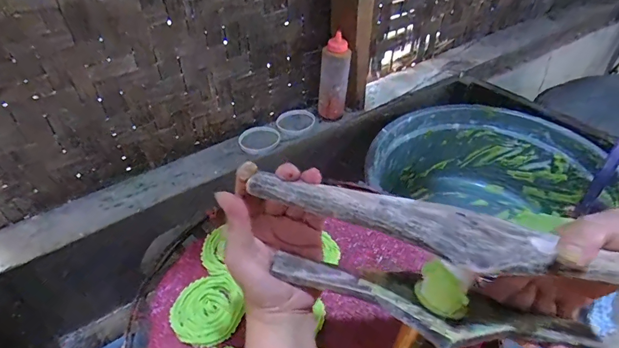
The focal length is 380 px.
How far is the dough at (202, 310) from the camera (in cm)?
41.5
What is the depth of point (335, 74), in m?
0.793
